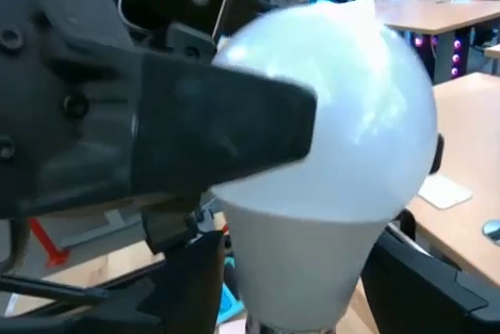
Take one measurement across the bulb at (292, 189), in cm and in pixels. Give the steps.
Physical size: about 4.3 cm
Opposite edges: (212, 189), (416, 191)
Apparent size = sqrt((416 - 212)^2 + (191 - 189)^2) = 204 px
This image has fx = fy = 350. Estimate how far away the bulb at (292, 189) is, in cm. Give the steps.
Distance from the camera = focal length * physical size / apparent size = 350 * 4.3 / 204 = 7.4 cm
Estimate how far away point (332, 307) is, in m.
0.09
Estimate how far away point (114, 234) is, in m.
2.02
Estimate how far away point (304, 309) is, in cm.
8.5
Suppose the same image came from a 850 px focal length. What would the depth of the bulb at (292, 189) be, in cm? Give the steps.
Distance from the camera = focal length * physical size / apparent size = 850 * 4.3 / 204 = 17.9 cm
